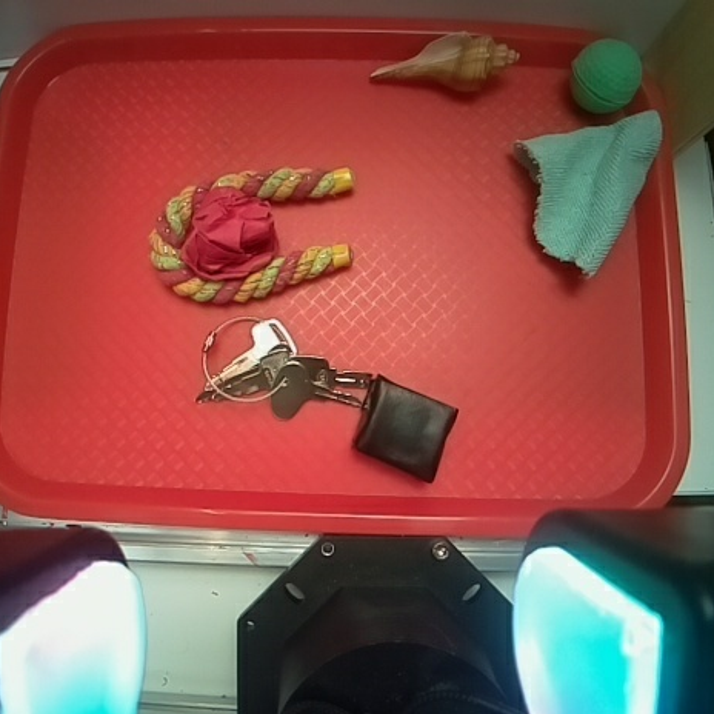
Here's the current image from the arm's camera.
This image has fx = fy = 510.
Operator: For the quickest grab of the blue cloth @ <597, 188>, should the gripper parked at the right or left edge of the picture be used?
Robot: right
Operator: Counting pixel columns from the left edge, does the red fabric flower @ <228, 231> sit in a higher-numbered column than the black fob?
Robot: no
Operator: If this photo were printed mirror-reversed across a two-page spread, which page would the red fabric flower @ <228, 231> be on, right or left?
Robot: right
Operator: A caption banner slides in from one edge of the photo. From which edge, bottom or top, must it come to cover the red fabric flower @ <228, 231> before the green ball?
Robot: bottom
Operator: If a vertical line is drawn on the image halfway between the green ball and the seashell, is the seashell to its right or left?
Robot: left
